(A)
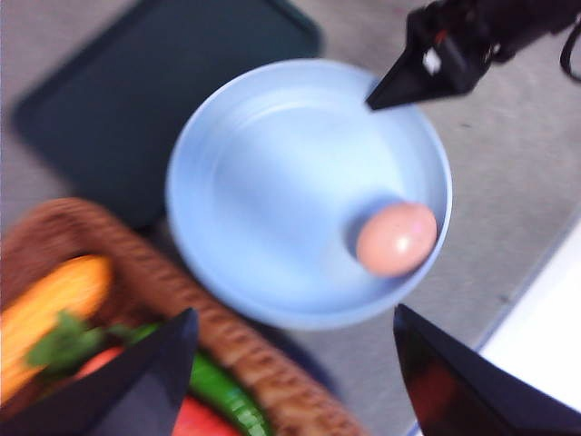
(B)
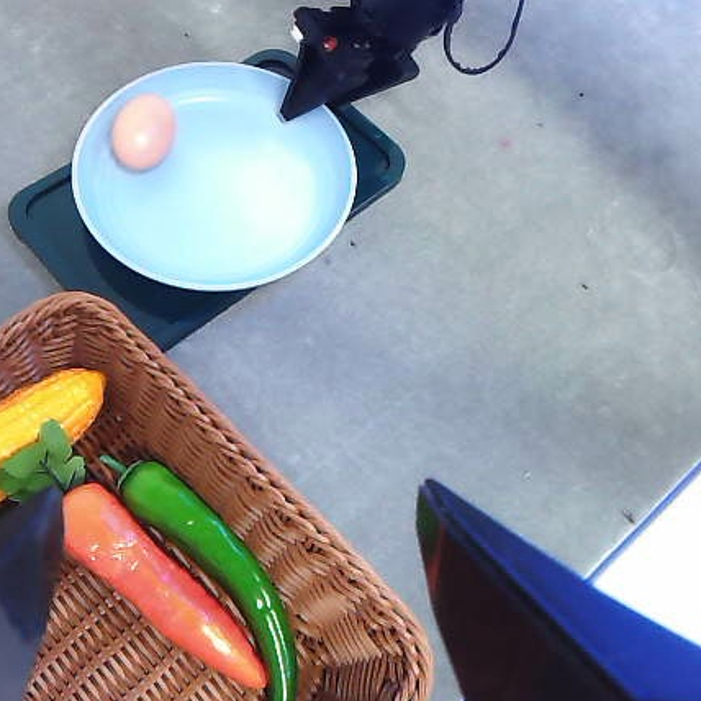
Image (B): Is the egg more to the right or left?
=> left
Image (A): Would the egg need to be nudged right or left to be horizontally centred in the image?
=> left
